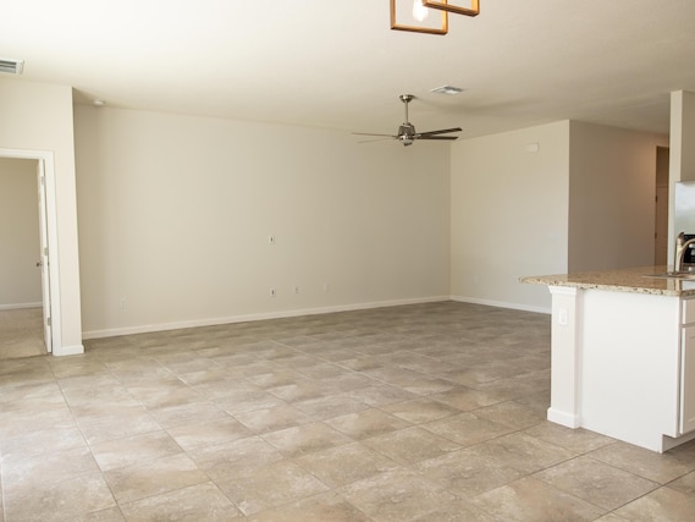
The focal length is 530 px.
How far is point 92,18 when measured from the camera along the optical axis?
3881mm

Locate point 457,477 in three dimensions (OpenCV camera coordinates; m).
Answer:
(0.58, 1.14, 2.80)

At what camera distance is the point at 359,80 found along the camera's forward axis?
18.0ft

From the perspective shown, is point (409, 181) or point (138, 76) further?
point (409, 181)

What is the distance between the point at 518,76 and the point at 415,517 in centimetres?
449

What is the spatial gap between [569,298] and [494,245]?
545 cm

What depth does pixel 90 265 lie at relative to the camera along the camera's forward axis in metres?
6.55

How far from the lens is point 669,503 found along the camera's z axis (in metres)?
2.50

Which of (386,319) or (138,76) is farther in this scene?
(386,319)

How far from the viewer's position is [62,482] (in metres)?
2.81

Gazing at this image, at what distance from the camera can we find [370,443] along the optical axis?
3.26 meters

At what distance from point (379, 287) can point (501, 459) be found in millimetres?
5854

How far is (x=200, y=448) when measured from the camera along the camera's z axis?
3226 mm

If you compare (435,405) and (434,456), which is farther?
(435,405)

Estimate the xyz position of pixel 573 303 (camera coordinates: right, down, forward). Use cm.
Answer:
(147, 28, 342)

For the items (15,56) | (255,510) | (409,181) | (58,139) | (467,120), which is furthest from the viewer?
(409,181)

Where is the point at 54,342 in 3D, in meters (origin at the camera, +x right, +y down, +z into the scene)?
(-3.14, 0.88, 5.74)

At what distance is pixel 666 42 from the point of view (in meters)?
4.38

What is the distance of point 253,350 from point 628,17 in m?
4.58

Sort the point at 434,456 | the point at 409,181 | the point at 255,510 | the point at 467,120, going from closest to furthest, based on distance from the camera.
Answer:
the point at 255,510
the point at 434,456
the point at 467,120
the point at 409,181

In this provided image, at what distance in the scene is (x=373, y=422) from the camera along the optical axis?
11.9 feet

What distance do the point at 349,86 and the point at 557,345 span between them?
353cm

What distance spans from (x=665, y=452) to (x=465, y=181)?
21.8 feet
